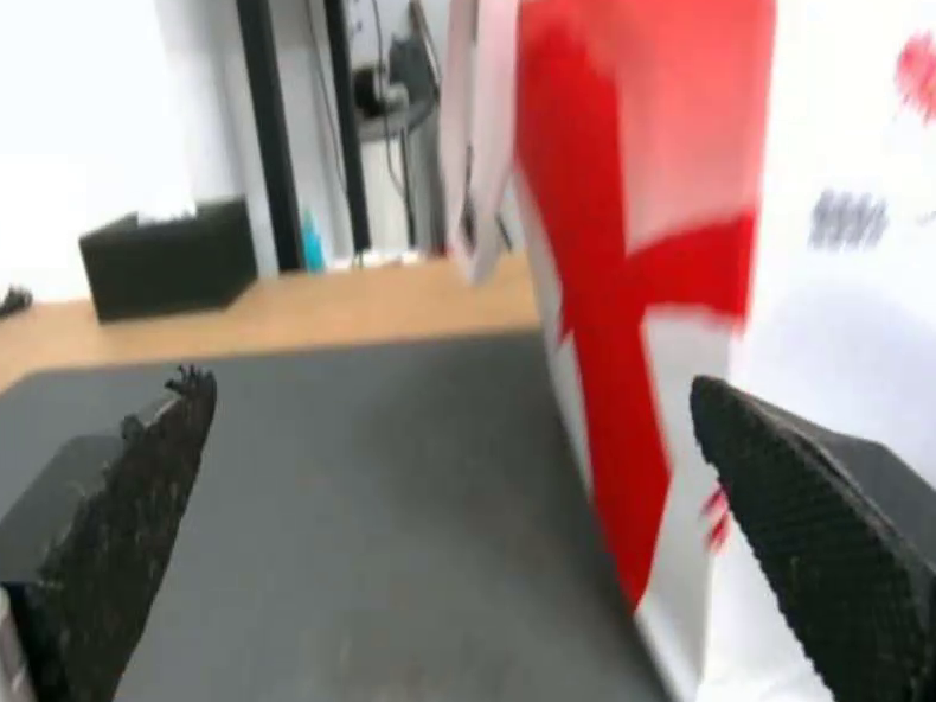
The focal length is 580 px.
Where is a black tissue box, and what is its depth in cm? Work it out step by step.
Location: (193, 262)
Endpoints: (87, 273), (252, 249)
Size in pixels = sqrt((252 - 87)^2 + (273 - 249)^2) = 167 px
Actual size: about 22.5 cm
Depth = focal length * actual size / size in pixels = 580 * 22.5 / 167 = 78.1 cm
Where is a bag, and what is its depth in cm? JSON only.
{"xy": [738, 140], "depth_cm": 18.6}
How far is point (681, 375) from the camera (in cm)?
21.5
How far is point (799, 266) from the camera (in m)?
0.189
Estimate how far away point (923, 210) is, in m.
0.181
